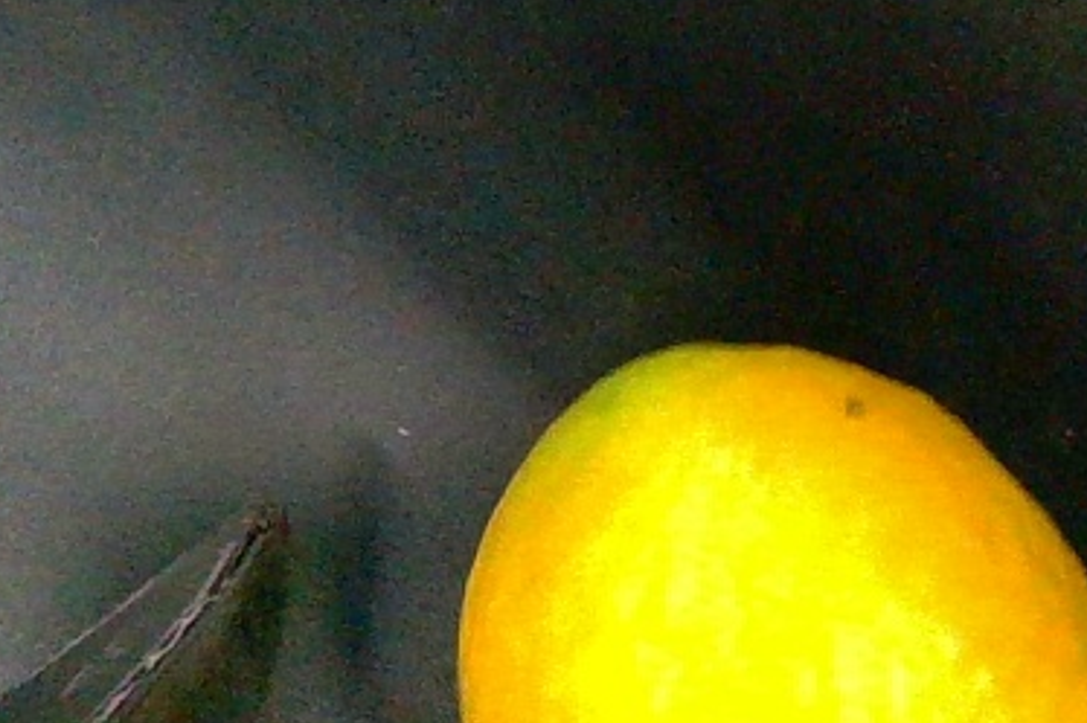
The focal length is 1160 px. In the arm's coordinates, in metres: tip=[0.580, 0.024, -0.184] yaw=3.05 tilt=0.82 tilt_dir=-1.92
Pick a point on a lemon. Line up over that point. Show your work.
Lemon: pixel (812, 709)
Spot straight below the gripper: (751, 549)
Gap right in the picture: about -0.005 m (measured parallel to the ground, though from here the point appears right of the landing spot)
Gap up in the picture: about -0.012 m
Picture right, in the arm's axes = (cos(yaw), sin(yaw)) = (cos(3.05), sin(3.05)) = (-0.996, 0.091)
Picture up, in the arm's axes = (-sin(yaw), cos(yaw)) = (-0.091, -0.996)
Move = gap right * picture right + gap up * picture up = -0.005 * (-0.996, 0.091) + (-0.012) * (-0.091, -0.996) = (0.006, 0.011) m
Goal = tip + move = (0.580, 0.024) + (0.006, 0.011) = (0.586, 0.035) m
Length of the move = sqrt(0.006^2 + 0.011^2) = 0.013 m
Lined up to begin with (within 0.02 m)? 0.013 < 0.02, so yes
